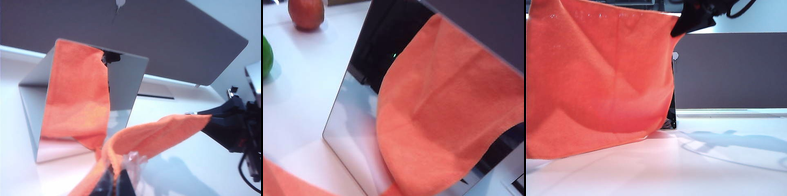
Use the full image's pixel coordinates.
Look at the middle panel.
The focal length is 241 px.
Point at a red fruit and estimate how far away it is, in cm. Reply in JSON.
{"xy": [306, 13], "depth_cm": 48.0}
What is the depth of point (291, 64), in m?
0.46
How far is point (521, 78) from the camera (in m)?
0.17
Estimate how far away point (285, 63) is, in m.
0.46
